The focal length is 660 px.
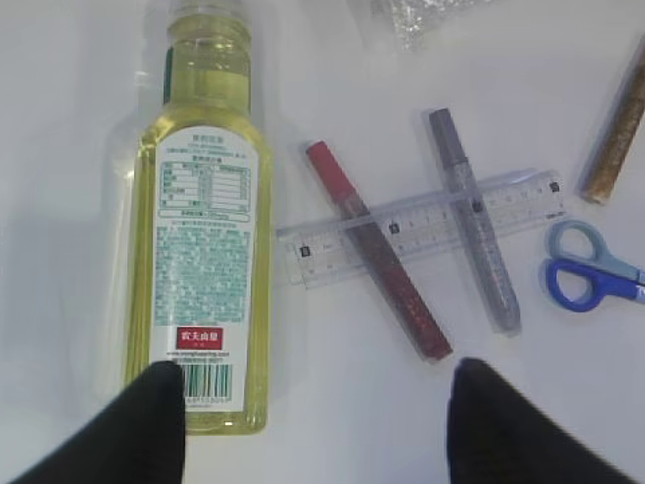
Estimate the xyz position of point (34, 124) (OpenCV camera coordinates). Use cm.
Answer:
(-14.3, -5.8, 32.5)

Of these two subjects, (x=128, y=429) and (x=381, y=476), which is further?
(x=381, y=476)

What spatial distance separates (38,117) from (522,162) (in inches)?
10.48

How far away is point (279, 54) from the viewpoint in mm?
365

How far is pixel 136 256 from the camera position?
27.3 centimetres

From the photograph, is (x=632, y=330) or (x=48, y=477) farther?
(x=632, y=330)

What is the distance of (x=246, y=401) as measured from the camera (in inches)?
10.43

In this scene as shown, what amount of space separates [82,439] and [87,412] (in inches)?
9.24

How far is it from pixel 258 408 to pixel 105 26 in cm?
21.4

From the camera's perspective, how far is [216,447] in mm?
316

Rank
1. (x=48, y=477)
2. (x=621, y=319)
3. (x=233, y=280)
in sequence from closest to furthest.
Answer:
(x=48, y=477) → (x=233, y=280) → (x=621, y=319)

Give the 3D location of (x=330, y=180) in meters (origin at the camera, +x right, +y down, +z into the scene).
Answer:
(0.004, -0.032, 0.346)

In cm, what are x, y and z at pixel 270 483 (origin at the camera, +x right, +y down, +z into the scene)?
(-2.5, 11.6, 31.9)

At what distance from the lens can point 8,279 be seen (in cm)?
30.8

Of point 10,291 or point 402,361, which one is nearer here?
point 10,291

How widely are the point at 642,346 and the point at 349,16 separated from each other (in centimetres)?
25.3

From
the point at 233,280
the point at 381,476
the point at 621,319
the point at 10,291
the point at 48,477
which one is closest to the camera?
the point at 48,477

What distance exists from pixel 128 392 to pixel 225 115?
0.202 meters

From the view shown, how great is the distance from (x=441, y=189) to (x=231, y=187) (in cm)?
14.1

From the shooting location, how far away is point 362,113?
14.57 inches

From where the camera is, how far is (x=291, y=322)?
13.26 inches

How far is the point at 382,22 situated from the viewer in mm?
385

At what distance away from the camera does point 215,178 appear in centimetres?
27.7
